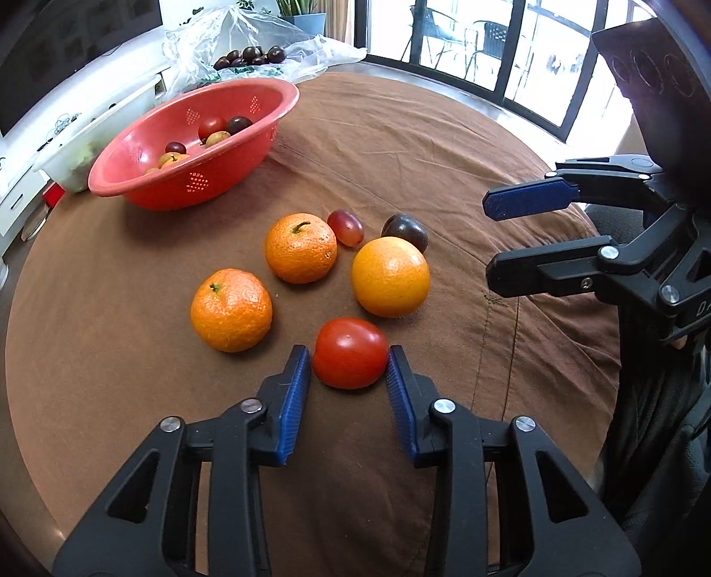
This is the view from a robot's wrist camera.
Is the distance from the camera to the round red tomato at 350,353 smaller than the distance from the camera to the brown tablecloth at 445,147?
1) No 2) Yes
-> 2) Yes
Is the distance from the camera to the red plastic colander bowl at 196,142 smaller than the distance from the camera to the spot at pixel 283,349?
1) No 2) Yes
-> 1) No
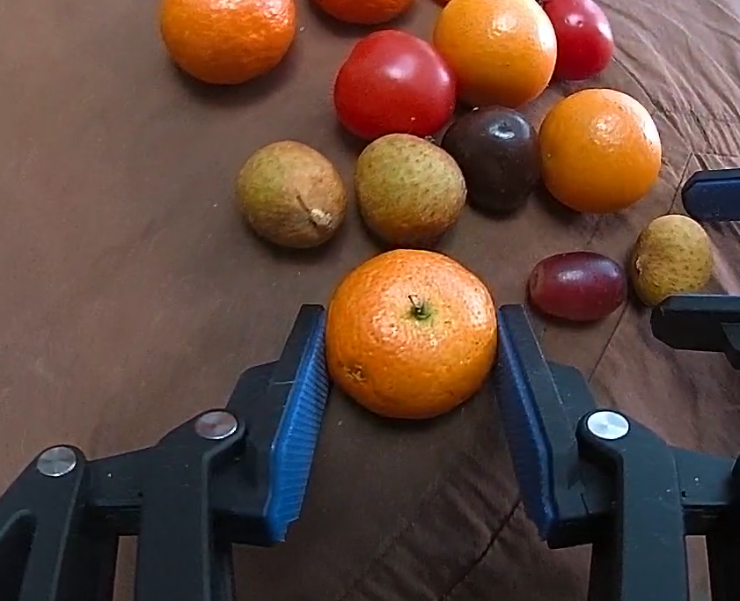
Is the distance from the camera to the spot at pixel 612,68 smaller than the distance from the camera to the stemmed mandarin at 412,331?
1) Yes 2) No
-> 2) No
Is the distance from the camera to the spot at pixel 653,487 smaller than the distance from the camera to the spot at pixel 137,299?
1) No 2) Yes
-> 2) Yes
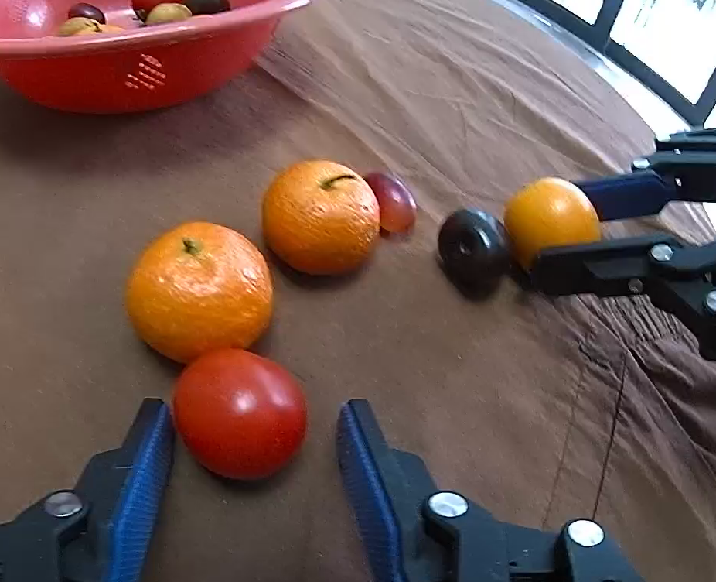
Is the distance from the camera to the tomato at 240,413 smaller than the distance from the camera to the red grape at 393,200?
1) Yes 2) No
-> 1) Yes
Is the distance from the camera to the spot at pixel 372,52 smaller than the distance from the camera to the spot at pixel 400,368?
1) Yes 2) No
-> 2) No
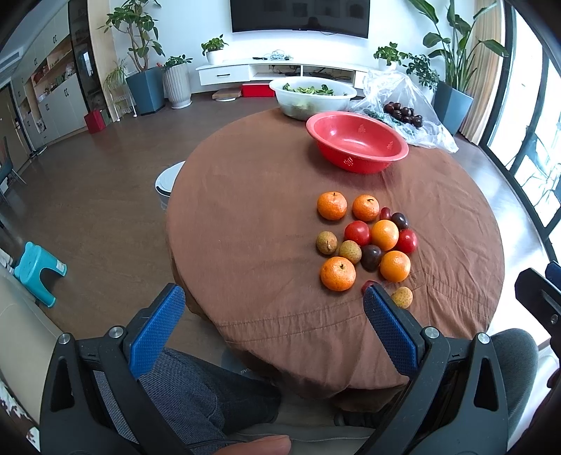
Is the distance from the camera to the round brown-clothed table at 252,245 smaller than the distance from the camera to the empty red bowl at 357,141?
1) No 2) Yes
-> 2) Yes
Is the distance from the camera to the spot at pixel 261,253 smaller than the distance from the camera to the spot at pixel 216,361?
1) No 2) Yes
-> 2) Yes
